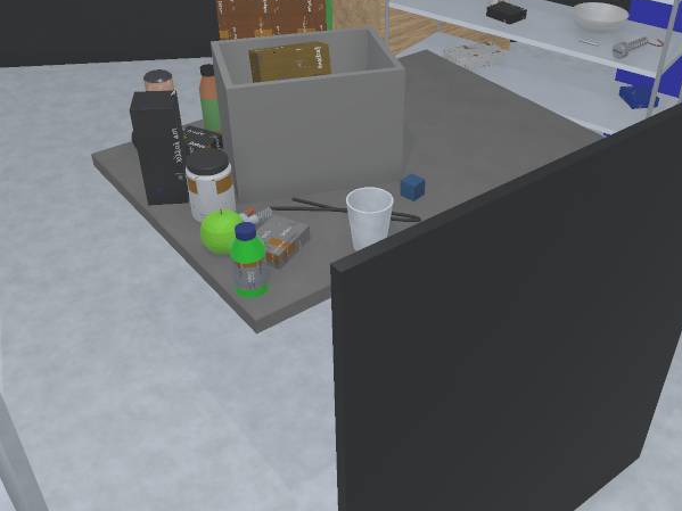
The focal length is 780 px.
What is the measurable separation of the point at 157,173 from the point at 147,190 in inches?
1.57

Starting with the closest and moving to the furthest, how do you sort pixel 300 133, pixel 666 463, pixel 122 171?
pixel 300 133, pixel 122 171, pixel 666 463

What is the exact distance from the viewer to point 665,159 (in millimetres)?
1185

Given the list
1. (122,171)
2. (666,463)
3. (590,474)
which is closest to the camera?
(122,171)

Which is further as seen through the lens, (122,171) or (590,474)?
(590,474)

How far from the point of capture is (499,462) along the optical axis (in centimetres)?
136.3

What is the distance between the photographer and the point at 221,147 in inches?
60.84

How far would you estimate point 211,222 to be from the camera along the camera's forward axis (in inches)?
48.93

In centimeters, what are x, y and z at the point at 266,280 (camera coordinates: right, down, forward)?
(-11.1, 3.8, 119.7)

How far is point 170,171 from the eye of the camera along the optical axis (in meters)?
1.358

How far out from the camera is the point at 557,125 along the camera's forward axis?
5.300 ft

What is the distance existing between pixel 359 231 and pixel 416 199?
0.199 meters

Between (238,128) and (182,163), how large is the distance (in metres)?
0.126

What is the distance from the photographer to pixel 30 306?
2.357 metres

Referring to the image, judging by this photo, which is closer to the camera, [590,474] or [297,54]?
[297,54]

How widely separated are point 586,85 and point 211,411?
1382 millimetres

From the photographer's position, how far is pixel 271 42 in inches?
56.34

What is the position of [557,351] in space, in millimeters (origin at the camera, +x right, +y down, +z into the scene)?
(359, 159, 1285)

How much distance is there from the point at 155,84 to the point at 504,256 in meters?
0.793

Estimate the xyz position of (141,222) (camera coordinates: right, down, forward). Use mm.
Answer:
(-669, -111, 2692)

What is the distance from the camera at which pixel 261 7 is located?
1456 millimetres

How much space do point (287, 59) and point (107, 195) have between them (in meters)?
1.649

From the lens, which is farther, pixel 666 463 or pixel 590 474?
pixel 666 463
